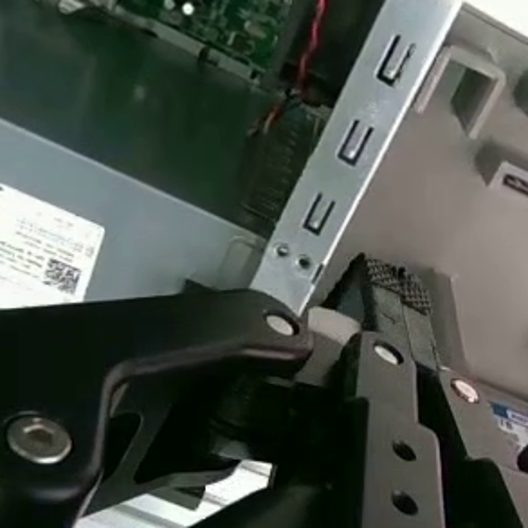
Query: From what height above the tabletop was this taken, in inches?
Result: 13.5 in
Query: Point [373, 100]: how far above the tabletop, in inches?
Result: 6.4 in
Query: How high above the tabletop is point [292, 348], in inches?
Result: 9.6 in
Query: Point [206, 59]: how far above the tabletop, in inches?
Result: 0.0 in
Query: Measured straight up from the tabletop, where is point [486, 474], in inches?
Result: 10.4 in
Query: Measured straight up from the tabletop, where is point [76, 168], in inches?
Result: 5.7 in
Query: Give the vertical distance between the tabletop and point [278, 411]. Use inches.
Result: 9.9 in
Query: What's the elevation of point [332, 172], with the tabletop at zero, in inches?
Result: 6.4 in
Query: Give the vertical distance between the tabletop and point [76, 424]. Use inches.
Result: 11.1 in
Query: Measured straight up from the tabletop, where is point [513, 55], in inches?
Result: 0.0 in
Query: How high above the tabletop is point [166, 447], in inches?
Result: 10.2 in
